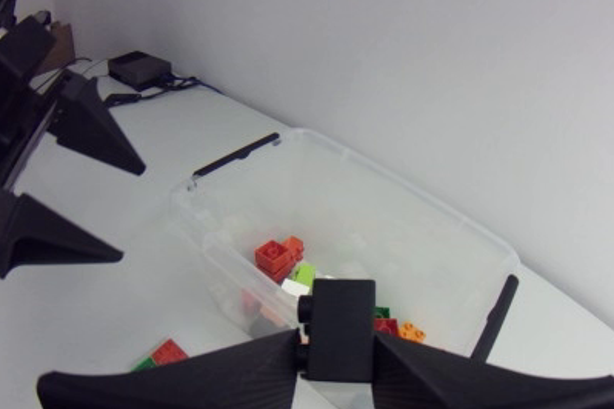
1. Could you tell me whether the black brick would fit into a gap 2 inches wide? (yes/no)
yes
2. Which is the closer of the two, the container or the black brick?
the black brick
